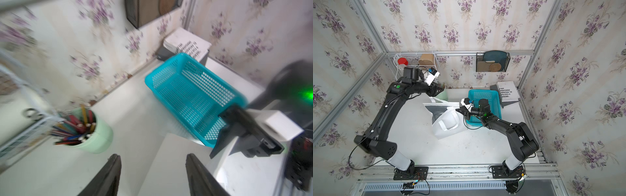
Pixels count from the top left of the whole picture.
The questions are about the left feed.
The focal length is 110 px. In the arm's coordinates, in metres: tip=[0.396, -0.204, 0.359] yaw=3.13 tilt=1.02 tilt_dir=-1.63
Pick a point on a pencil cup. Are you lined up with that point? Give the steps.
Pencil cup: pixel (94, 136)
Spot straight below the gripper: (147, 166)
Gap right in the image ≈ -0.147 m
Gap up in the image ≈ 0.066 m
Image right, in the arm's axes = (cos(yaw), sin(yaw)) = (cos(3.13), sin(3.13)) = (-1.000, 0.012)
Image up, in the arm's axes = (-sin(yaw), cos(yaw)) = (-0.012, -1.000)
Move = gap right × image right + gap up × image up = -0.147 × (-1.000, 0.012) + 0.066 × (-0.012, -1.000) = (0.146, -0.068) m
Target = tip + move = (0.396, -0.204) + (0.146, -0.068) = (0.542, -0.272) m
Distance to move = √(0.146² + (-0.068)²) = 0.161 m
Lined up (within 0.02 m)? 0.161 ≥ 0.02, so no
